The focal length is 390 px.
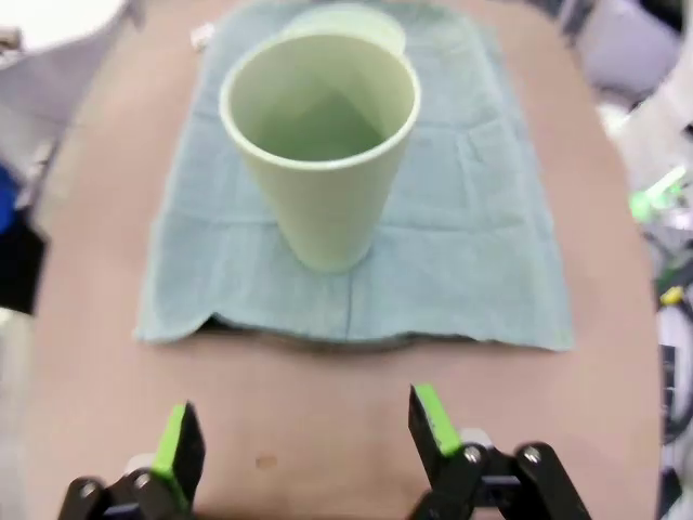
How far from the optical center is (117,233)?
320mm

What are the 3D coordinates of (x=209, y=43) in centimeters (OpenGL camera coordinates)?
(-15.4, 26.9, -40.2)

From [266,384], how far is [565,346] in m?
0.24

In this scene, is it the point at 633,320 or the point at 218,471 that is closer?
the point at 218,471

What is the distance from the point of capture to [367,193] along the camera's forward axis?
17.7 cm

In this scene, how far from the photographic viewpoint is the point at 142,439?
10.31 inches

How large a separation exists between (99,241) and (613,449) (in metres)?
0.50

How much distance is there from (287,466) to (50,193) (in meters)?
1.73

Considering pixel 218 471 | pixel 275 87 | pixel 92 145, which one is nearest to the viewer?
pixel 275 87

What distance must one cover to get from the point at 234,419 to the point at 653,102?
2.154 feet

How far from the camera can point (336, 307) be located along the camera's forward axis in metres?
0.28

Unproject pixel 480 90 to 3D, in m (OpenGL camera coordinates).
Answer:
(0.142, 0.177, -0.347)

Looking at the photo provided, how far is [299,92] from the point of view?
0.673ft

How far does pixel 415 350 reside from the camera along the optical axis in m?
0.28

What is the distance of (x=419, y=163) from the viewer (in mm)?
330

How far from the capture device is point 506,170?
12.35 inches

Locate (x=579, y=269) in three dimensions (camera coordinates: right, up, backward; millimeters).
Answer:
(217, -1, -306)

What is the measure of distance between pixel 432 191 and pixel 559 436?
9.05 inches

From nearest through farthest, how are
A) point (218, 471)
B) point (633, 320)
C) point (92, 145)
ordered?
point (218, 471)
point (633, 320)
point (92, 145)

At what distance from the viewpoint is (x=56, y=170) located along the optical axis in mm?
1370

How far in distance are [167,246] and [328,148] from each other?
14.7 centimetres

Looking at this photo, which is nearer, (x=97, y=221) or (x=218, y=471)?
(x=218, y=471)
